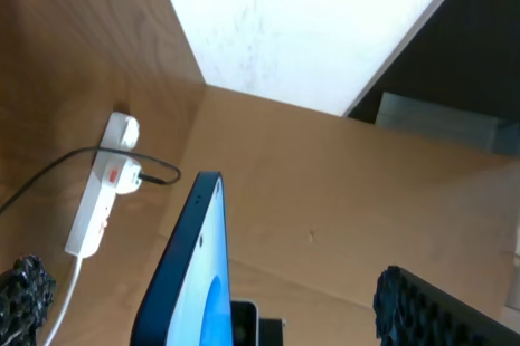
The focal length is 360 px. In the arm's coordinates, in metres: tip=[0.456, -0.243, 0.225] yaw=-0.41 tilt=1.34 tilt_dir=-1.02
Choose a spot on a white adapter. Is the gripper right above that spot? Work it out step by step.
White adapter: pixel (113, 180)
Spot straight below the gripper: (193, 280)
Gap right in the image ≈ 0.149 m (measured in the arm's xy plane; from this camera angle, the point appears left of the landing spot)
Gap up in the image ≈ -0.331 m (measured in the arm's xy plane; from this camera angle, the point appears above the landing spot)
Image right, in the arm's axes = (cos(yaw), sin(yaw)) = (cos(-0.41), sin(-0.41)) = (0.917, -0.399)
Image up, in the arm's axes = (-sin(yaw), cos(yaw)) = (0.399, 0.917)
Move = gap right * image right + gap up * image up = 0.149 * (0.917, -0.399) + (-0.331) * (0.399, 0.917) = (0.005, -0.363) m
New position = tip + move = (0.456, -0.243) + (0.005, -0.363) = (0.461, -0.606) m
Length of the move = sqrt(0.005^2 + (-0.363)^2) = 0.363 m
Lined up (within 0.02 m)? 0.363 >= 0.02, so no
